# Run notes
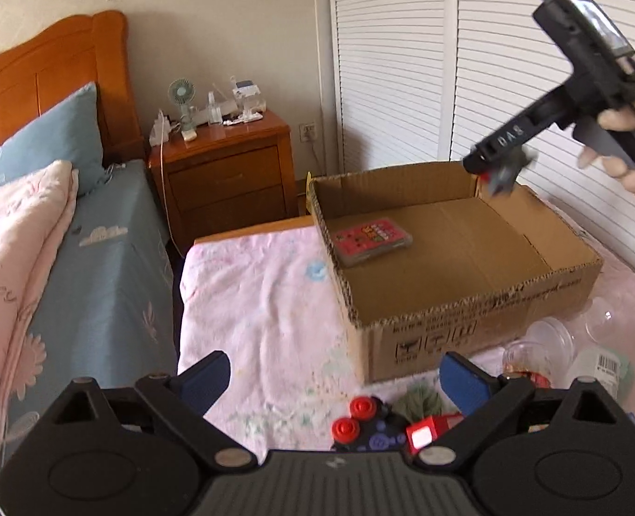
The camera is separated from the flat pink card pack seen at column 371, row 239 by 38.3 centimetres.
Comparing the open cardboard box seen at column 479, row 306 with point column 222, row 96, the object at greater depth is point column 222, row 96.
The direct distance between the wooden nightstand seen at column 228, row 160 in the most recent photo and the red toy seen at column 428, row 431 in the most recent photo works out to 103.9 centimetres.
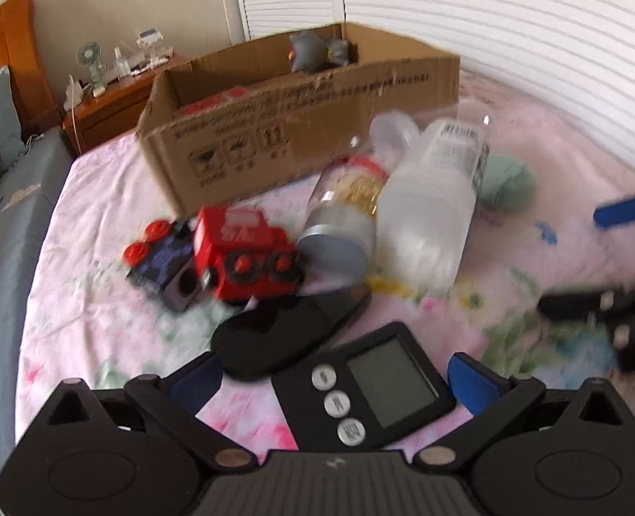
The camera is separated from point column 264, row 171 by 24.3 centimetres.
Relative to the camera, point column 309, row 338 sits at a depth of 15.8 centimetres.
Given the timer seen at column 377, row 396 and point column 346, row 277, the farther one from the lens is point column 346, row 277.
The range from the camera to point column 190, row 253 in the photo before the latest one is 44.7 centimetres.
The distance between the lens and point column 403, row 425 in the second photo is 12.5 centimetres.
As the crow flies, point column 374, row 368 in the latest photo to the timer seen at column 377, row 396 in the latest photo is 1.3 centimetres.
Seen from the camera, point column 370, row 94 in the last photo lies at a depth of 22.8 centimetres.
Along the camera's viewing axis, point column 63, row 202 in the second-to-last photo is 74.3 centimetres out.
